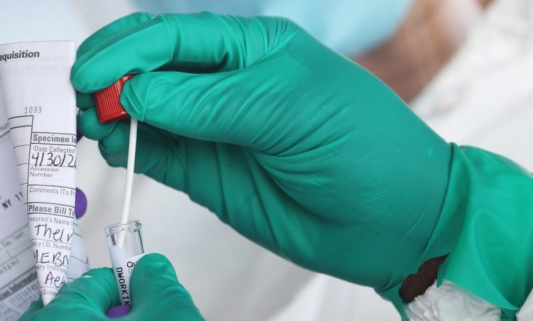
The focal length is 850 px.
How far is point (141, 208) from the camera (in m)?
0.514
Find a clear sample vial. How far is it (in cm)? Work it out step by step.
Position in the image: (124, 253)
Endpoints: (123, 304), (126, 222)
Apparent size = √((126 − 123)² + (304 − 222)²) = 82 px
True size ≈ 3.4 cm
Distance from the camera = focal length × true size / apparent size = 850 × 3.4 / 82 = 35.2 cm
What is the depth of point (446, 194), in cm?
42.1
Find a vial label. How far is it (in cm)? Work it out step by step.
Position in the image: (123, 271)
Endpoints: (120, 247), (126, 304)
Apparent size = √((126 − 120)² + (304 − 247)²) = 57 px
True size ≈ 2.4 cm
Distance from the camera = focal length × true size / apparent size = 850 × 2.4 / 57 = 35.8 cm
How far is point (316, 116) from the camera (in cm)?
39.1
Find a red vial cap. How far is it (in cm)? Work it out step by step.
Position in the image: (111, 101)
Endpoints: (102, 122), (125, 74)
Apparent size = √((125 − 102)² + (122 − 74)²) = 53 px
True size ≈ 2.3 cm
Distance from the camera = focal length × true size / apparent size = 850 × 2.3 / 53 = 36.9 cm
